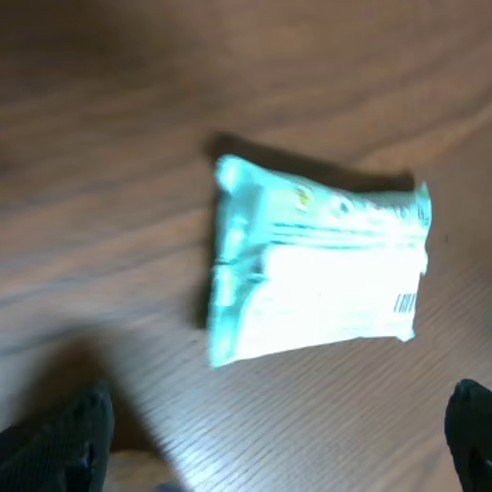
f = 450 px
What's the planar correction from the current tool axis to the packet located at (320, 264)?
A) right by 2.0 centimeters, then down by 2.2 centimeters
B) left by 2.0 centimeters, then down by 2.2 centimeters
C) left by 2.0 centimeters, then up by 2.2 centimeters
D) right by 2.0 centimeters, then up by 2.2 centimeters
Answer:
A
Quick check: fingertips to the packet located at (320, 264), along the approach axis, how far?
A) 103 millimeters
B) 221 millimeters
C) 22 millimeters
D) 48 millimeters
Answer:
A
